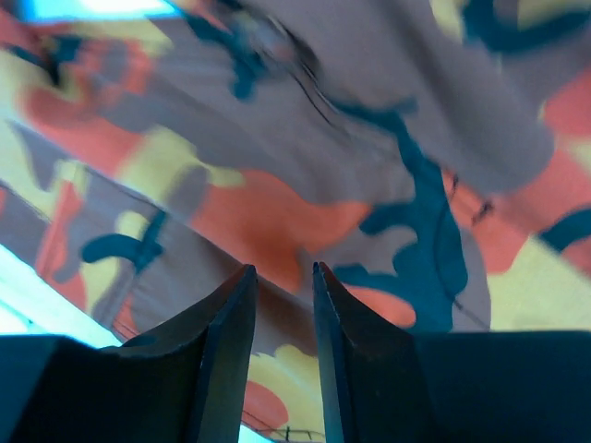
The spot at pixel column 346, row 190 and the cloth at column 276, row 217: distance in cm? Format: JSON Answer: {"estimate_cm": 3.7}
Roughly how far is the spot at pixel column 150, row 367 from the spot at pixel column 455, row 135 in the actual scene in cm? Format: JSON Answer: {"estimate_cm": 15.5}
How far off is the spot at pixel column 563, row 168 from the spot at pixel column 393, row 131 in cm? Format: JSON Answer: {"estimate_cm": 6.9}
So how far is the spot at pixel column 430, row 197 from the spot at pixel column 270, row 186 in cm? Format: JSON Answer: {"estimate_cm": 7.7}
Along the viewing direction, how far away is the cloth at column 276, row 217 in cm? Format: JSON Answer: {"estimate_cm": 17.6}
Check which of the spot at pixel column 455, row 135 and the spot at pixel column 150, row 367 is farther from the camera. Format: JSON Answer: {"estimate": "spot at pixel column 455, row 135"}
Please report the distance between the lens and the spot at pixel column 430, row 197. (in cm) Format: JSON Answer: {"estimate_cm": 17.2}
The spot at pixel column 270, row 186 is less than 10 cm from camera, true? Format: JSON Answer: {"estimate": false}
